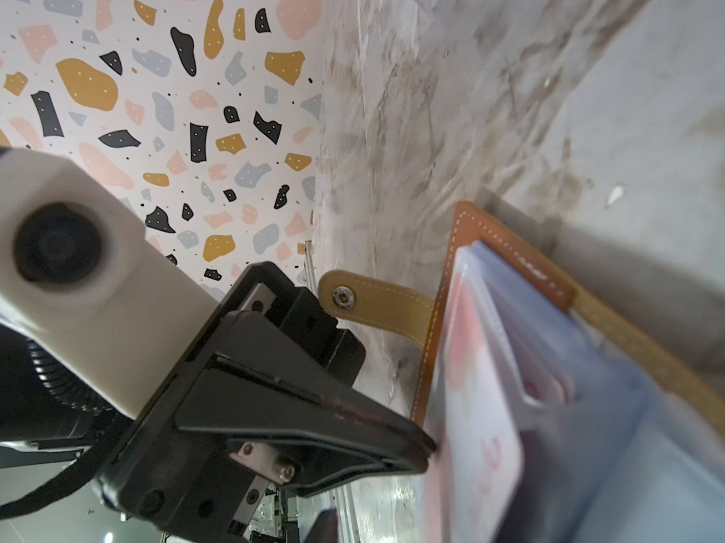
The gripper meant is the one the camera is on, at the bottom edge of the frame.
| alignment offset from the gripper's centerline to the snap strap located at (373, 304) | 0.6cm left and 2.1cm up |
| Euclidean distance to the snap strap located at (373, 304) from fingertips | 8.1cm |
